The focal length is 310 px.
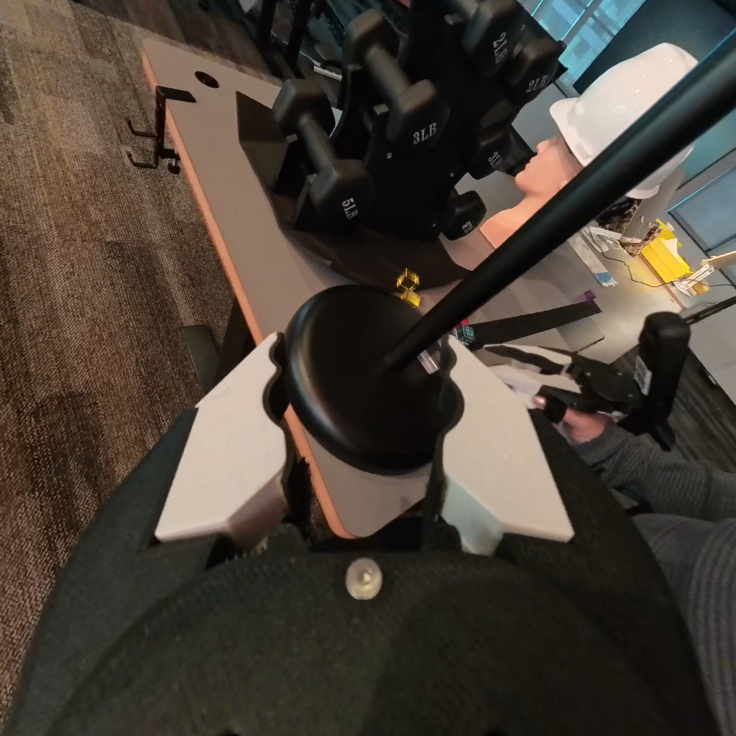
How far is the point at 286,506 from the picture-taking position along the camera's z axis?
0.073 metres

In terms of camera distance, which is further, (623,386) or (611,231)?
(611,231)

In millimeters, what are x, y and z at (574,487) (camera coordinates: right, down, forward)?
(46, 27, 69)

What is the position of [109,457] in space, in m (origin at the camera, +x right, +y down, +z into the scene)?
(-0.638, 0.220, 0.761)

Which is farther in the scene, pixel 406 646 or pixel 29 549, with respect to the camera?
pixel 29 549

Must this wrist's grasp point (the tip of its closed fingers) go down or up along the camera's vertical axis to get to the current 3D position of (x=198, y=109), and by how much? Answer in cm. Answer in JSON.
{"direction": "up", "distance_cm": 35.8}

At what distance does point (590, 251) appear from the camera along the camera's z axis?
1312 millimetres

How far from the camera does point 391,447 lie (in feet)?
1.031

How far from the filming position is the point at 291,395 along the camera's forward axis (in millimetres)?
307

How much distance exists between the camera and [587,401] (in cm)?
32.2

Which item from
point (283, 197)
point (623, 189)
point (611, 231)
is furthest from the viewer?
point (611, 231)

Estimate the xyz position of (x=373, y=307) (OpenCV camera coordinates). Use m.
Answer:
(0.008, -0.077, 0.391)

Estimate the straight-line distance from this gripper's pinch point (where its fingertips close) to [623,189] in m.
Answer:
0.170

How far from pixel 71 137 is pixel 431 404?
5.314 feet

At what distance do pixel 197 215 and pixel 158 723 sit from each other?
1519 mm

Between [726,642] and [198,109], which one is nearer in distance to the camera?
[726,642]

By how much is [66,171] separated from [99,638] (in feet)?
5.131

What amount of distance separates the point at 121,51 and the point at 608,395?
2359 mm

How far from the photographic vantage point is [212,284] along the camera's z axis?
1.122 m

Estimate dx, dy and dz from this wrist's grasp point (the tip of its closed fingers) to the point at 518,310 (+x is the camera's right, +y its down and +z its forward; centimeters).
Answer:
(33.0, -11.0, 52.4)

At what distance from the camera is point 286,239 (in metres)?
0.415

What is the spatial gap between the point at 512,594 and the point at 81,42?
7.636 ft

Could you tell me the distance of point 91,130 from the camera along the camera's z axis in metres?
1.166

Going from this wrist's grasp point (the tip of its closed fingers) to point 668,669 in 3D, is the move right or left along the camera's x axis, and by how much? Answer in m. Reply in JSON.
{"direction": "right", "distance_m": 0.043}

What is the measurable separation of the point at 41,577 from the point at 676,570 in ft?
3.330

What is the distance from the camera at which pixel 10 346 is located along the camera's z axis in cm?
76.4

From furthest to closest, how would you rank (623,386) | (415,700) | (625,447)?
(625,447) > (623,386) > (415,700)
